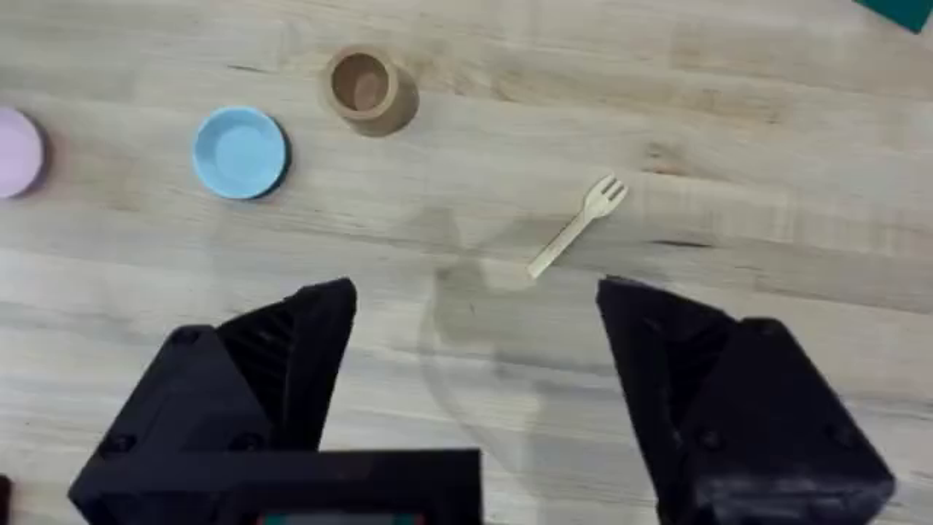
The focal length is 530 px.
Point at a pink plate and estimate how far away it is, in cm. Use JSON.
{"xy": [13, 150], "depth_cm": 45.3}
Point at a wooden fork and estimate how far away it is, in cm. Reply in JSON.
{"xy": [580, 226], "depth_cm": 45.7}
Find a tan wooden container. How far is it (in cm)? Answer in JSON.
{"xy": [362, 88], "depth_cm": 43.3}
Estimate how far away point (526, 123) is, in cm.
46.1
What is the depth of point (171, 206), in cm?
46.1
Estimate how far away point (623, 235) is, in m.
0.46
